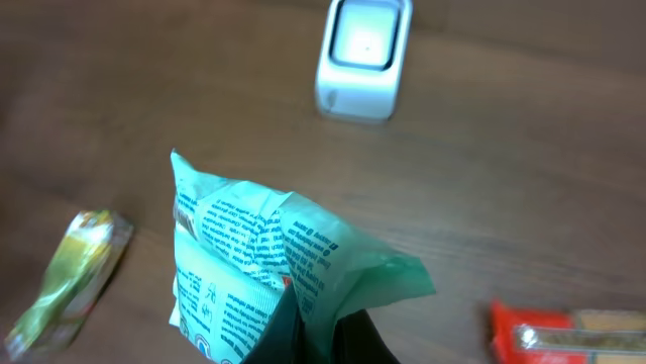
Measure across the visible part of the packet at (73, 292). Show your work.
Real size ≈ 5.5 cm
Endpoints: (44, 276), (94, 303)
Size in the image = √((94 - 44)² + (303 - 276)²) = 57 px
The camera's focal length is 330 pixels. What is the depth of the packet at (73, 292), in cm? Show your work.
Depth = focal length × real size / size in the image = 330 × 5.5 / 57 = 31.8 cm
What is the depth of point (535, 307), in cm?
31.2
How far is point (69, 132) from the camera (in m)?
0.446
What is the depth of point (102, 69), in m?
0.483
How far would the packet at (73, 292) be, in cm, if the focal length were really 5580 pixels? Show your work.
Depth = focal length × real size / size in the image = 5580 × 5.5 / 57 = 538.4 cm
